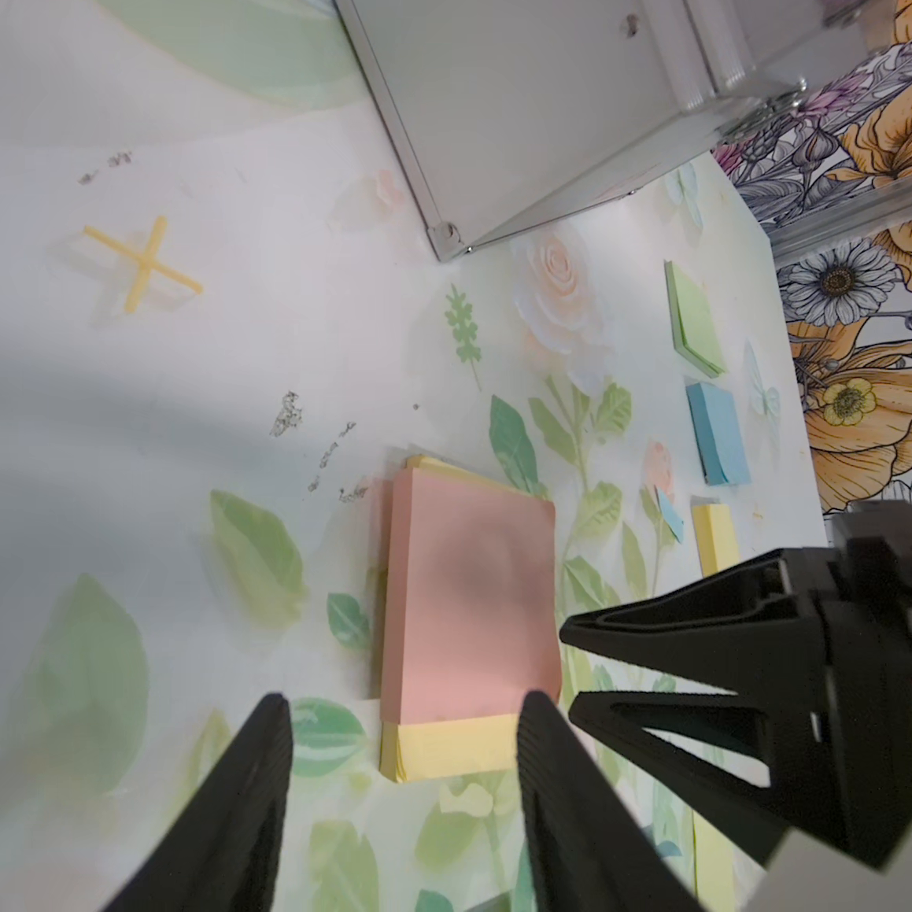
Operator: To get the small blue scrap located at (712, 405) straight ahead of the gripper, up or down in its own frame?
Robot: down
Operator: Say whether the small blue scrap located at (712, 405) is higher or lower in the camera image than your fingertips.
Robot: higher
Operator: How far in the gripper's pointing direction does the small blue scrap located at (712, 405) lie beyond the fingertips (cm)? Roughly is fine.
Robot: 33 cm
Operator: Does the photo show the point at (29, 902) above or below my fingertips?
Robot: below
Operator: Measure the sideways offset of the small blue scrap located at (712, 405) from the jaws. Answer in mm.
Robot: 246 mm to the right
